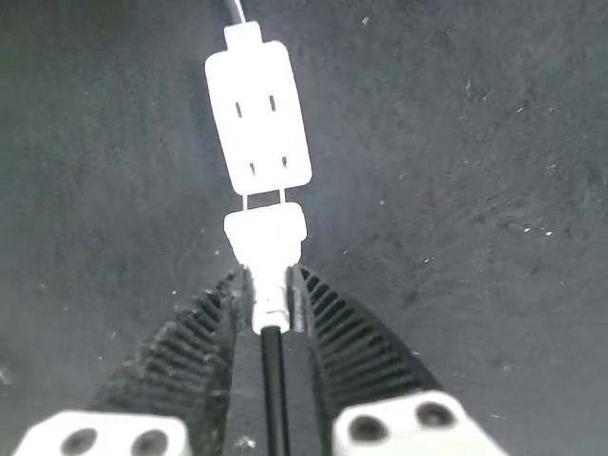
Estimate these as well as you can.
Looking through the camera, the white outlet socket at pixel [258, 113] is about 15.1 centimetres away.
In this photo, of point [185, 138] and the white two-prong plug at pixel [264, 237], the more distant one is point [185, 138].
The distance of the white outlet socket at pixel [258, 113] from the white two-prong plug at pixel [264, 237] is about 4.5 centimetres.
